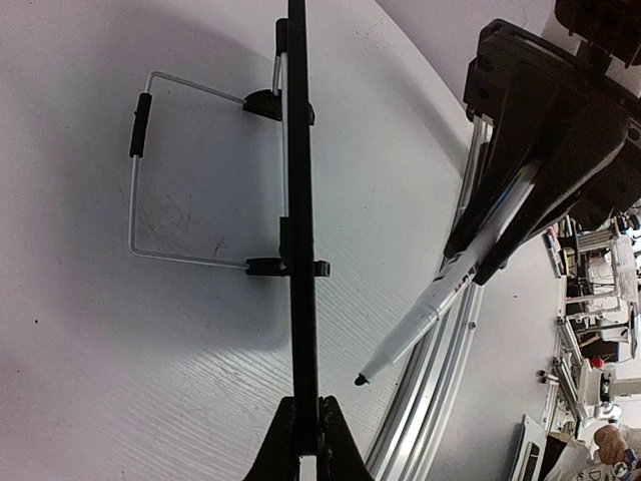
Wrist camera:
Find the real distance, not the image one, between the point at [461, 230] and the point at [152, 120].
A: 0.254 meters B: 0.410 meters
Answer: A
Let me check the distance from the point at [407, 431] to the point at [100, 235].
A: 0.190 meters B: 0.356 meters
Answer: B
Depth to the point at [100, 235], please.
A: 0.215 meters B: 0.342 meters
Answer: A
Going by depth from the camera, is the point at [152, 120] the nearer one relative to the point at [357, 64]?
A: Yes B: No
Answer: A
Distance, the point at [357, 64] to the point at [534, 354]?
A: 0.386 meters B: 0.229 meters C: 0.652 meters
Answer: C
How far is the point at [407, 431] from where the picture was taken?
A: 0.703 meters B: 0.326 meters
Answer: B
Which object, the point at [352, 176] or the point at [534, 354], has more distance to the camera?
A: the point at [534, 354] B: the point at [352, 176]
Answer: A
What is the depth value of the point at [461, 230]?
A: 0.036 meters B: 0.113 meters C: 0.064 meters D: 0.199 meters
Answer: B
